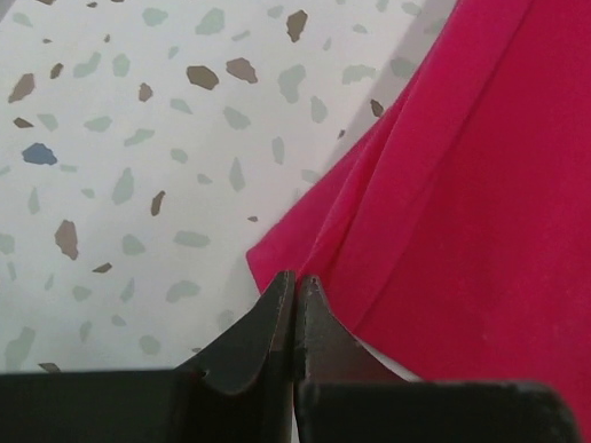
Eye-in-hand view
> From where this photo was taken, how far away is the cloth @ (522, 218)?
20.8 centimeters.
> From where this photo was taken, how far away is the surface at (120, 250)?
24.5 centimeters.
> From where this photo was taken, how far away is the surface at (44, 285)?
24.9 centimeters.
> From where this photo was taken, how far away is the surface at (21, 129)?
26.4 centimeters.
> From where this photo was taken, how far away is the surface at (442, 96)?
21.2 centimeters.
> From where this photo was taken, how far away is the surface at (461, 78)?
21.4 centimeters.
